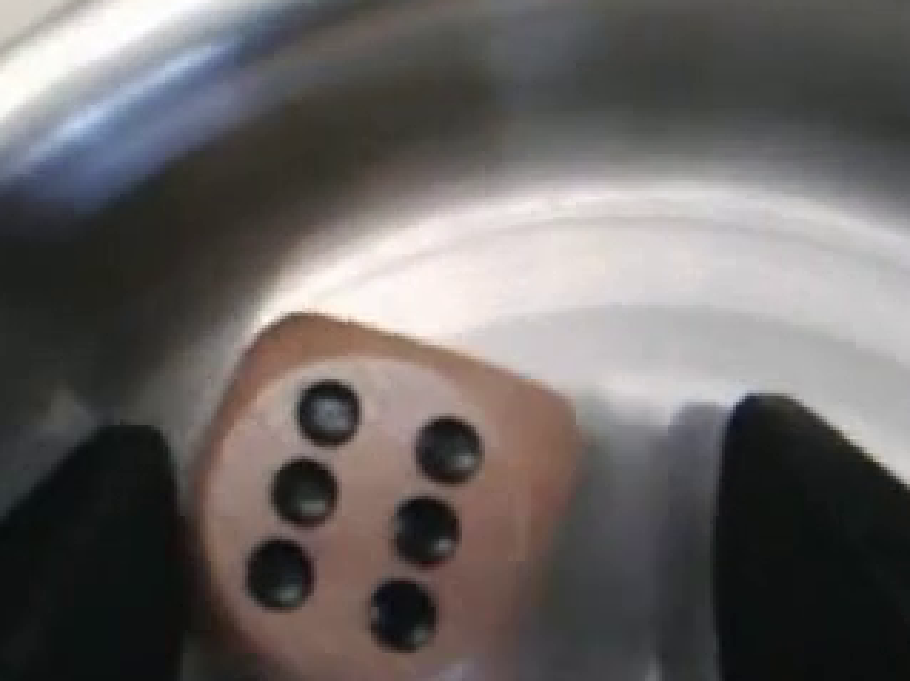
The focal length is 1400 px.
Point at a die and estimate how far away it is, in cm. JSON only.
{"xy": [380, 525], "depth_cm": 11.1}
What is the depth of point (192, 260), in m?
0.129
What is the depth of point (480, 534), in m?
0.110
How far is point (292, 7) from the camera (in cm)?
11.3
